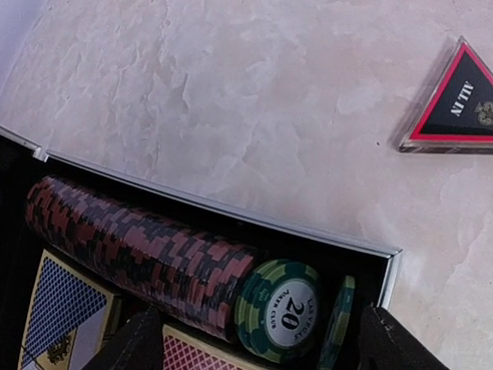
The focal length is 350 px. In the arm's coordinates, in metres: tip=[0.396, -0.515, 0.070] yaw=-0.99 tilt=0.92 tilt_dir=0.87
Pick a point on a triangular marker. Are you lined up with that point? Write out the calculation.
Triangular marker: pixel (469, 116)
Where the gripper would land if it went straight down: (285, 322)
Gap right in the picture ≈ 0.084 m
Gap up in the picture ≈ 0.077 m
Picture right, in the arm's axes = (cos(yaw), sin(yaw)) = (cos(-0.99), sin(-0.99)) = (0.549, -0.836)
Picture up, in the arm's axes = (-sin(yaw), cos(yaw)) = (0.836, 0.549)
Move = gap right * picture right + gap up * picture up = 0.084 * (0.549, -0.836) + 0.077 * (0.836, 0.549) = (0.110, -0.028) m
Goal = tip + move = (0.396, -0.515) + (0.110, -0.028) = (0.506, -0.543) m
Length of the move = sqrt(0.110^2 + (-0.028)^2) = 0.114 m
Lined up (within 0.02 m)? 0.114 >= 0.02, so no
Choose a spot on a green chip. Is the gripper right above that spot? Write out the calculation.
Green chip: pixel (340, 317)
Where the gripper would land if it went straight down: (285, 322)
Gap right in the picture ≈ 0.020 m
Gap up in the picture ≈ 0.001 m
Picture right, in the arm's axes = (cos(yaw), sin(yaw)) = (cos(-0.99), sin(-0.99)) = (0.549, -0.836)
Picture up, in the arm's axes = (-sin(yaw), cos(yaw)) = (0.836, 0.549)
Move = gap right * picture right + gap up * picture up = 0.020 * (0.549, -0.836) + 0.001 * (0.836, 0.549) = (0.012, -0.016) m
Goal = tip + move = (0.396, -0.515) + (0.012, -0.016) = (0.408, -0.531) m
Length of the move = sqrt(0.012^2 + (-0.016)^2) = 0.02000 m
Lined up (within 0.02 m)? 0.02000 >= 0.02, so no
